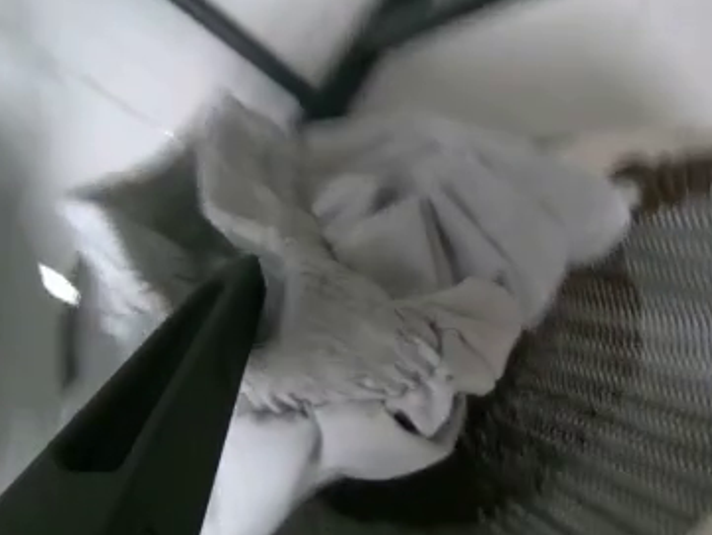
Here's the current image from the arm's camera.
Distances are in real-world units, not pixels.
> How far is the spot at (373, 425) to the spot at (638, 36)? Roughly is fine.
71cm
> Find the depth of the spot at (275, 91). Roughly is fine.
62cm
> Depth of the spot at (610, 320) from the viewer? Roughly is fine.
63cm
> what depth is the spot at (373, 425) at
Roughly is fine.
17cm
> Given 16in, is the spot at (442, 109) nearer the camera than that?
no
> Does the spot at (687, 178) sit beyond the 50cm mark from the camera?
no
